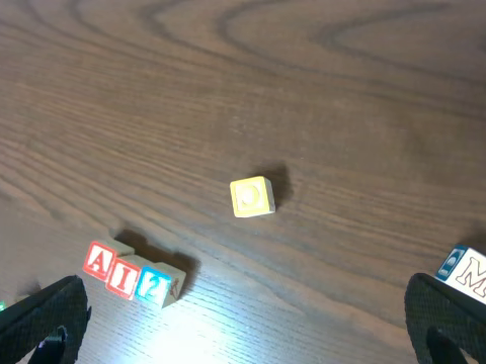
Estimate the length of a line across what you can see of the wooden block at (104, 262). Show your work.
Real size ≈ 3.6 cm
Edges: (97, 278), (115, 242)
Apparent size = sqrt((115 - 97)^2 + (278 - 242)^2) = 40 px
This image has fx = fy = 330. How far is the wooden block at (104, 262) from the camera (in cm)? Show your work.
Depth = focal length * real size / apparent size = 330 * 3.6 / 40 = 29.7 cm
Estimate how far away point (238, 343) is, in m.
0.288
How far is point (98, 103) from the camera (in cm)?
36.6
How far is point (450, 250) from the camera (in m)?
0.251
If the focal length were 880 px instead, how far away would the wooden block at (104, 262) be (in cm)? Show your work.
Depth = focal length * real size / apparent size = 880 * 3.6 / 40 = 79.2 cm
